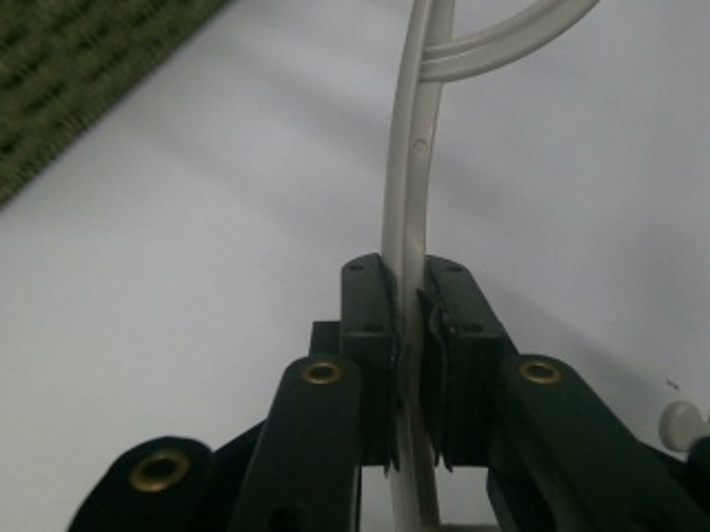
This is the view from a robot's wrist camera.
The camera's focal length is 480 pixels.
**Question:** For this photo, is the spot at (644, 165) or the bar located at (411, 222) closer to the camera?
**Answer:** The bar located at (411, 222).

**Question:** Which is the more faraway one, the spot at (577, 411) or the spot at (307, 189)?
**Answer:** The spot at (307, 189).

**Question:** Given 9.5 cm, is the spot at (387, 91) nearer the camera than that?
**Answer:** No.

